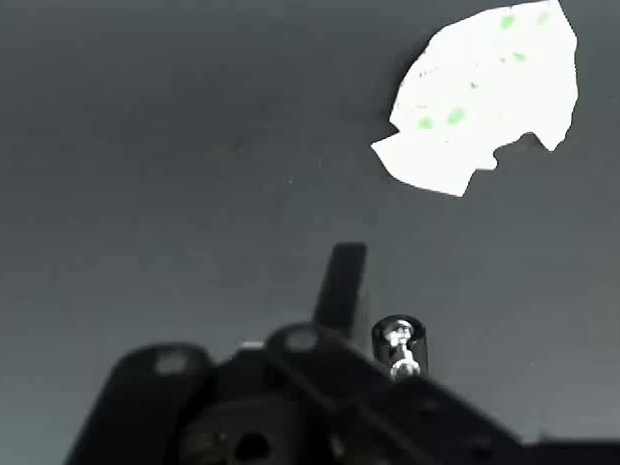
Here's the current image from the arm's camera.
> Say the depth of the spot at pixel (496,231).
64.6 centimeters
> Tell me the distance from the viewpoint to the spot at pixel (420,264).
65.7 centimeters
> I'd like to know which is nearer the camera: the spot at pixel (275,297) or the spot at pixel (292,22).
the spot at pixel (292,22)
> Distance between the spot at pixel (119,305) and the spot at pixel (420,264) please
25.6 centimeters
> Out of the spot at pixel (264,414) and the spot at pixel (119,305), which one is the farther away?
the spot at pixel (119,305)
